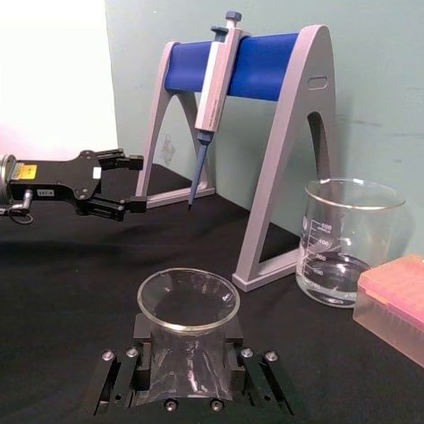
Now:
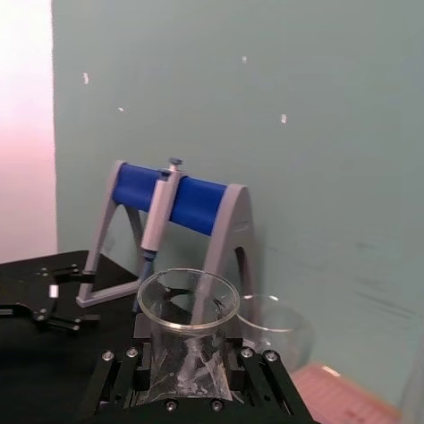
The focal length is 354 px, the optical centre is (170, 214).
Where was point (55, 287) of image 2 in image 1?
[98, 169]
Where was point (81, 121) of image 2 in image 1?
[133, 18]
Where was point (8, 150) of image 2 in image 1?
[62, 63]
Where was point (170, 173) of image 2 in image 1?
[227, 31]
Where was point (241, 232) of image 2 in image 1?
[318, 91]
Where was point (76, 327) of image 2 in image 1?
[120, 208]
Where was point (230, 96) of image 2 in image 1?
out of view
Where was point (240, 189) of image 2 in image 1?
[317, 29]
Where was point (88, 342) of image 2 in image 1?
[142, 239]
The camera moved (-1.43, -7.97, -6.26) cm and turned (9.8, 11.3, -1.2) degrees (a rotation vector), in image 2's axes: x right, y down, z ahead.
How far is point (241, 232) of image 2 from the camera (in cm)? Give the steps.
Same point in image 1: (318, 91)
Lens distortion: small
Without the rotation = (318, 91) rotated by (-9.8, -11.3, 1.2) degrees = (239, 163)
Parallax in y = 163 − 232 = -69 px
Pixels from centre = 163 − 214 = -51 px
Depth = (focal length × move down − pixels from centre × move ahead) ÷ parallax = (354 × (-7.97) − (-51) × (-6.26)) ÷ (-69) = (-2821.38 − 319.26) ÷ (-69) = -3140.64 ÷ (-69) = 45.5 cm
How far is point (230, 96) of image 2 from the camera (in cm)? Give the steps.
Same point in image 1: out of view, so can't triangulate
Depth ≈ 54.3 cm
